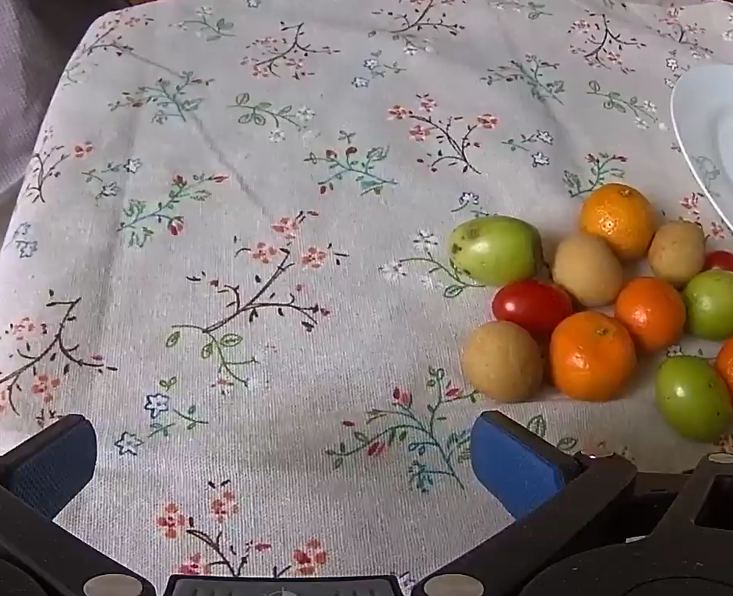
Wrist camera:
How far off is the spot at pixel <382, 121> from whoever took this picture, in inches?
11.2 in
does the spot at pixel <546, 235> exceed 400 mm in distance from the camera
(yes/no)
no
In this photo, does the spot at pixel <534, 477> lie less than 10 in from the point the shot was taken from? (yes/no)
yes
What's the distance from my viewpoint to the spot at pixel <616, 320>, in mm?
200 mm
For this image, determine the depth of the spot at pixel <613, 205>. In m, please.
0.227 m
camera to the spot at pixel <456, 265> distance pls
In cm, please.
22.6 cm
